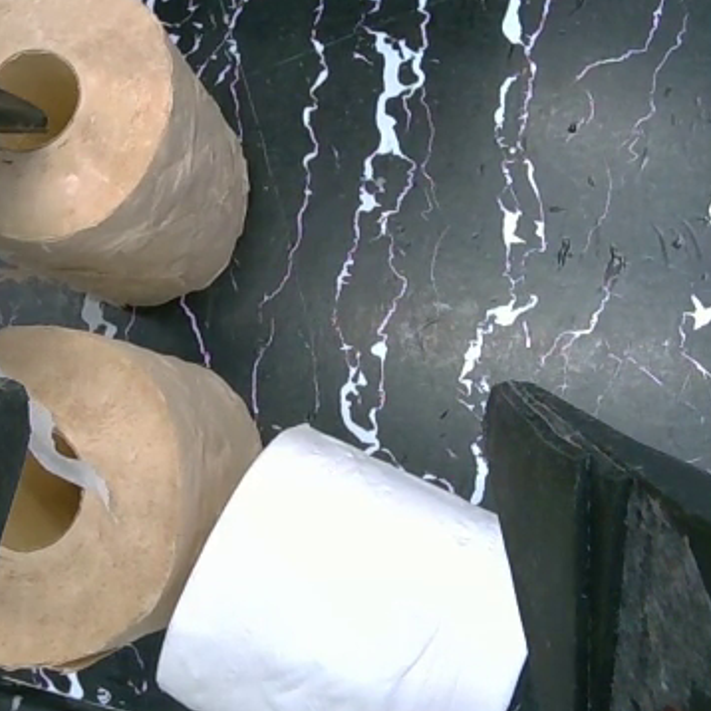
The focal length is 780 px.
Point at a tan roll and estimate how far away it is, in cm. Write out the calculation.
Pixel: (122, 205)
Opposite edges: (34, 273), (137, 0)
Size in the image = sqrt((137 - 34)^2 + (273 - 0)^2) = 292 px
Physical size ≈ 10.8 cm
Distance from the camera = focal length * physical size / size in the image = 780 * 10.8 / 292 = 28.8 cm
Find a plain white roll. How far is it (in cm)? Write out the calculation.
Pixel: (346, 632)
Opposite edges: (203, 553), (509, 697)
Size in the image = sqrt((509 - 203)^2 + (697 - 553)^2) = 338 px
Physical size ≈ 9.8 cm
Distance from the camera = focal length * physical size / size in the image = 780 * 9.8 / 338 = 22.6 cm
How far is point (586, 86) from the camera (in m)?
0.348
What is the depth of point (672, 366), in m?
0.319
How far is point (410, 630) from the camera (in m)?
0.227
